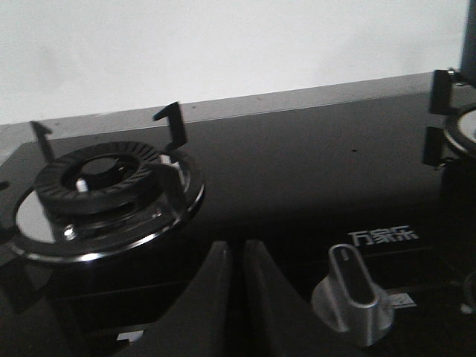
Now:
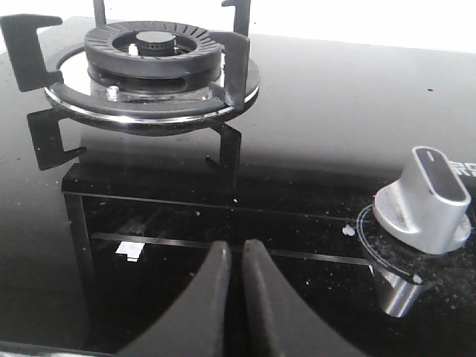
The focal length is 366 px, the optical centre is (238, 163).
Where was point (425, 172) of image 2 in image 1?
[341, 275]
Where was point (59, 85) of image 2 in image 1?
[19, 238]
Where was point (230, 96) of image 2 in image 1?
[175, 212]
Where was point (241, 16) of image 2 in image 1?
[175, 121]
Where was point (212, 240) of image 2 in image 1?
out of view
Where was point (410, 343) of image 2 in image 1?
out of view
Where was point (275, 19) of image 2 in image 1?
[212, 96]
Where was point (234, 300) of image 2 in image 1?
on the gripper
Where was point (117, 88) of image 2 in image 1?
[72, 225]
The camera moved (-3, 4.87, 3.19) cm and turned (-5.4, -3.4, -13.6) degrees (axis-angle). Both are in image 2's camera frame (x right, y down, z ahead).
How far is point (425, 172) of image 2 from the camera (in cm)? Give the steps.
Same point in image 1: (341, 275)
Lens distortion: small
Without the rotation = (341, 275) rotated by (5.4, 3.4, 13.6) degrees = (336, 263)
Disparity in y = 263 - 172 = 91 px
Pixels from centre = 263 - 163 = 100 px
Depth = (focal length * move down - pixels from centre * move ahead) / disparity = (366 * 4.87 - 100 * 3.19) / 91 = (1782.42 - 319) / 91 = 1463.42 / 91 = 16.1 cm
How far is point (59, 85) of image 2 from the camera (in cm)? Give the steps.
Same point in image 1: (19, 238)
Lens distortion: small
Without the rotation = (19, 238) rotated by (5.4, 3.4, 13.6) degrees = (42, 152)
Disparity in y = 152 - 85 = 67 px
Pixels from centre = 152 - 163 = -11 px
Depth = (focal length * move down - pixels from centre * move ahead) / disparity = (366 * 4.87 - (-11) * 3.19) / 67 = (1782.42 - (-35.09)) / 67 = 1817.51 / 67 = 27.1 cm
